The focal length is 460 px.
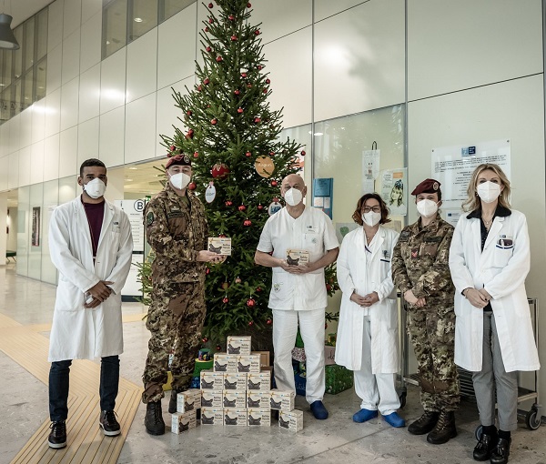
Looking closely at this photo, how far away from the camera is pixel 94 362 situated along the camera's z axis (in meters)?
4.98

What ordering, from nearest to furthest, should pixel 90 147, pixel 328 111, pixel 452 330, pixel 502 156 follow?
pixel 452 330 → pixel 502 156 → pixel 328 111 → pixel 90 147

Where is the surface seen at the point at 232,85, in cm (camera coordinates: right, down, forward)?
(-35, -126, 397)

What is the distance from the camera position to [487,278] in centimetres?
271

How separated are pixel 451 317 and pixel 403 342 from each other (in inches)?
51.8

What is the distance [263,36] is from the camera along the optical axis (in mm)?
5902

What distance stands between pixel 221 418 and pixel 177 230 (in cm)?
134

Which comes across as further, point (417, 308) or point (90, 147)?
point (90, 147)

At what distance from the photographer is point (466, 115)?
3.85 meters

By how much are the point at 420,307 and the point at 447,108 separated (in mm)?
1887

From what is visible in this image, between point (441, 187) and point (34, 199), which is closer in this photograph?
point (441, 187)

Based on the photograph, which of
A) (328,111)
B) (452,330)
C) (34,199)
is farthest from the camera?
(34,199)

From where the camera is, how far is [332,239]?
3514 millimetres

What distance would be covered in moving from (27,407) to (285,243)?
2347 mm

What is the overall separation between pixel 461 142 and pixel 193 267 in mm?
2441

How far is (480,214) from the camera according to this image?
285cm

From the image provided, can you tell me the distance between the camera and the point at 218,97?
3.98 m

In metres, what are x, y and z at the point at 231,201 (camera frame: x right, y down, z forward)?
(-0.34, -0.25, 3.82)

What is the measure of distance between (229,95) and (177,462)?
2.81m

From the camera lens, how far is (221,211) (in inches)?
152

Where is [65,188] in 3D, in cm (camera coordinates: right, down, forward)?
(-521, -109, 1168)

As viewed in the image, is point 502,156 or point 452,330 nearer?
point 452,330

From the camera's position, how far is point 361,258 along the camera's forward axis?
3340 millimetres
